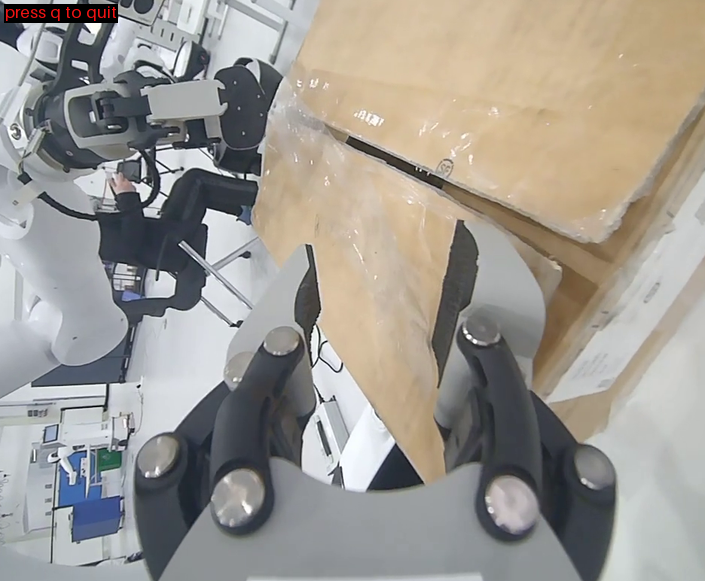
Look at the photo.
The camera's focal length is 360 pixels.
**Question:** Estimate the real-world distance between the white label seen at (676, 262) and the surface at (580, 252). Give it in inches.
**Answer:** Approximately 2.4 inches.

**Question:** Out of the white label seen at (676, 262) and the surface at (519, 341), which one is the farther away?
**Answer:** The white label seen at (676, 262).

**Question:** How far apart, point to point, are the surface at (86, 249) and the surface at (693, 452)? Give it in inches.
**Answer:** Approximately 22.2 inches.

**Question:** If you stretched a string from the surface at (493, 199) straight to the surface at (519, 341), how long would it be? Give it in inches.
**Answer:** Approximately 2.3 inches.

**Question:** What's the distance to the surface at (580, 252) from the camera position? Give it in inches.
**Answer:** Approximately 4.4 inches.

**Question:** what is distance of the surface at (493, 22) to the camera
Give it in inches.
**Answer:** Approximately 5.2 inches.

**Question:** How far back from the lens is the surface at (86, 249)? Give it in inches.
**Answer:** Approximately 16.3 inches.

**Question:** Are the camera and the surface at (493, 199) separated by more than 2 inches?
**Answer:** Yes.

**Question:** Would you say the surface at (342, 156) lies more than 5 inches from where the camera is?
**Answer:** Yes.

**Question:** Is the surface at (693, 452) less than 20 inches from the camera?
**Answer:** Yes.

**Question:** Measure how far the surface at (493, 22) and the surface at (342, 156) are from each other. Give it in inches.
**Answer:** Approximately 4.5 inches.

